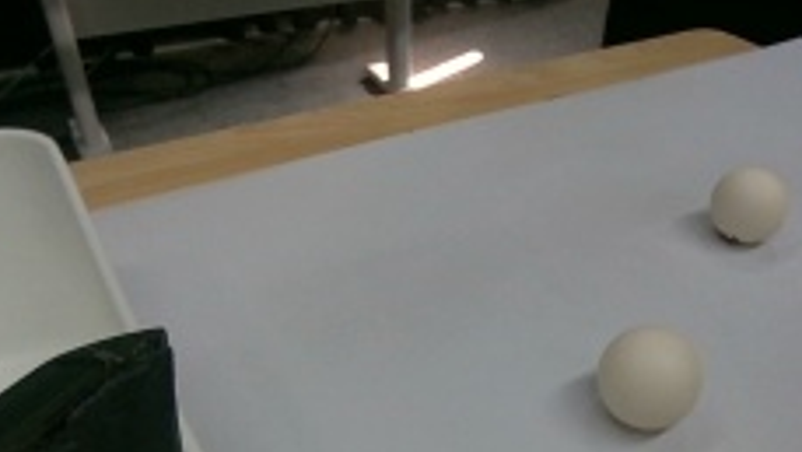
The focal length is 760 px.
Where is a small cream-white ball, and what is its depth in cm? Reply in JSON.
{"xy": [649, 369], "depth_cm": 28.2}
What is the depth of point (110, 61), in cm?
201.0
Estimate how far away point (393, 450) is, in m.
0.287
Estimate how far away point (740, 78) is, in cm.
59.5
